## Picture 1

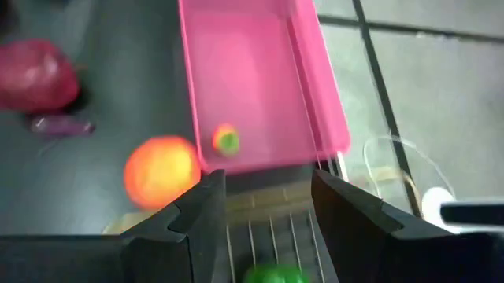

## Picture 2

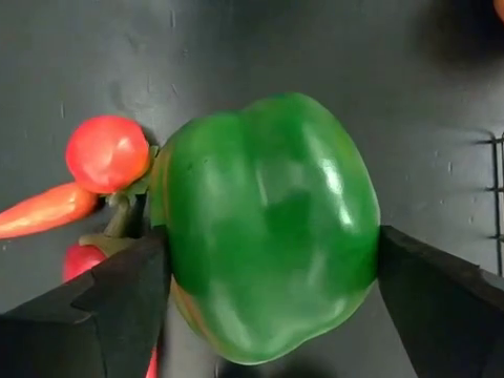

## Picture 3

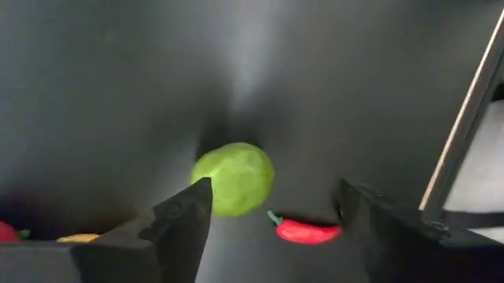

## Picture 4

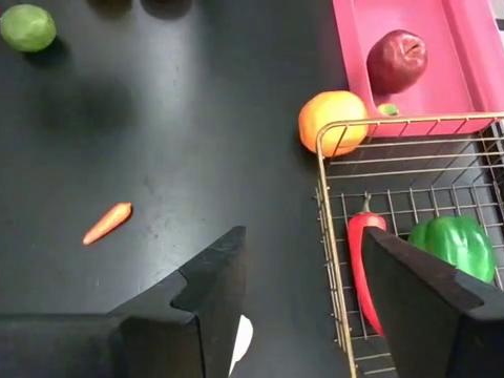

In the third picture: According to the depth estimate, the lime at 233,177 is 5.6 inches from the camera.
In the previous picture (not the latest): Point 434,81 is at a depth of 7.6 inches.
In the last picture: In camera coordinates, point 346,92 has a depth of 14.1 inches.
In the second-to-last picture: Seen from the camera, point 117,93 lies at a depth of 6.4 inches.
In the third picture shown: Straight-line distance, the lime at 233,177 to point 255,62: 3.1 inches.
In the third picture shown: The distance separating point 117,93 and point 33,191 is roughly 3.4 inches.
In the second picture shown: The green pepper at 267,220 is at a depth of 3.7 inches.
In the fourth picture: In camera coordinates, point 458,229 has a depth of 12.3 inches.
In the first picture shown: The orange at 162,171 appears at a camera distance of 9.4 inches.
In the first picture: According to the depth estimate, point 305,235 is 13.2 inches from the camera.
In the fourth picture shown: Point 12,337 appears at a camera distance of 1.5 inches.
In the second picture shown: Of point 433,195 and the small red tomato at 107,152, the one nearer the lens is the small red tomato at 107,152.
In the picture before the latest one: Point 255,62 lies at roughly 6.7 inches from the camera.
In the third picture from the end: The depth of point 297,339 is 3.8 inches.
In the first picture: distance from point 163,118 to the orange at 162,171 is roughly 4.0 inches
